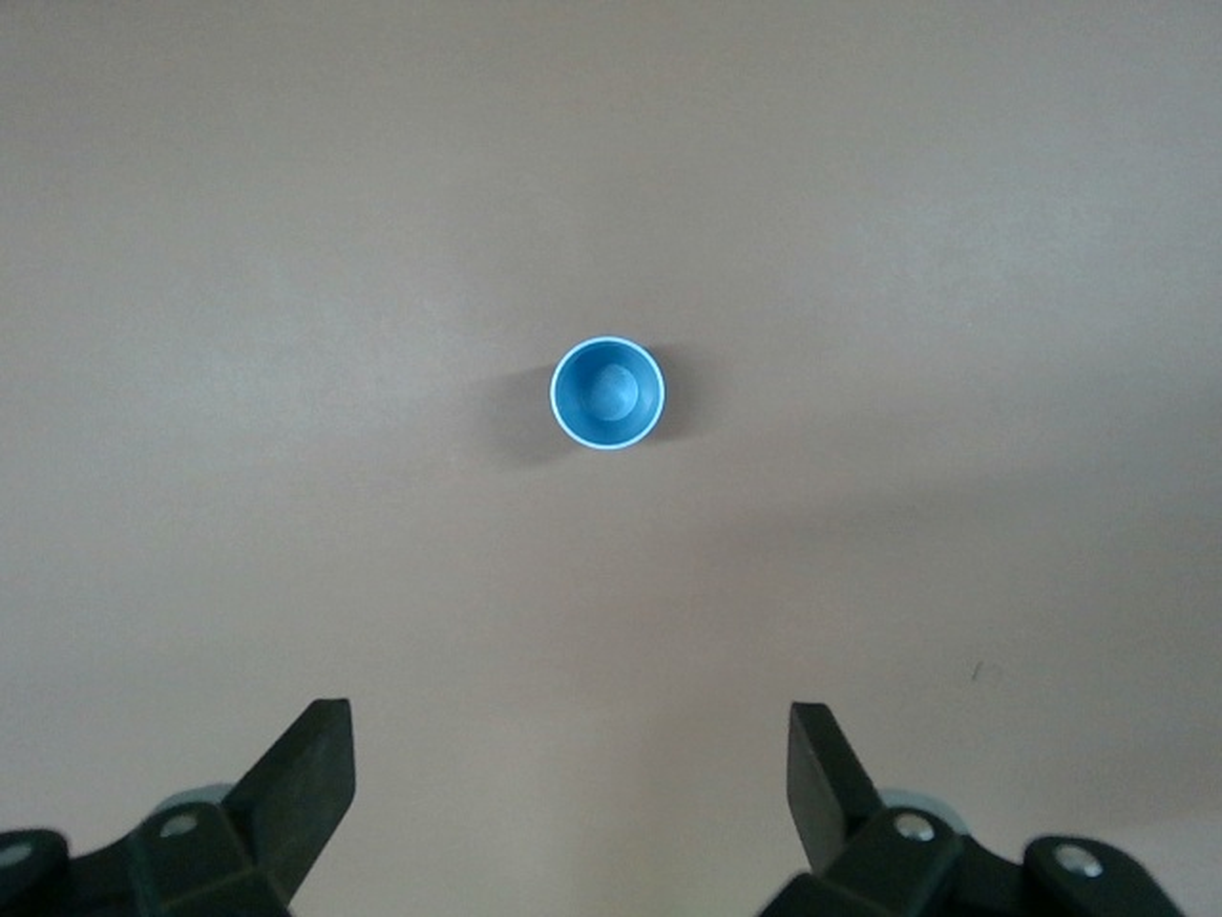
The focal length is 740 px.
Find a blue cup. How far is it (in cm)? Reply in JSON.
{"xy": [608, 390], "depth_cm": 60.4}
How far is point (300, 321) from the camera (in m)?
0.60
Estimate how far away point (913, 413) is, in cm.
62.4
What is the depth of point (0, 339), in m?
0.60
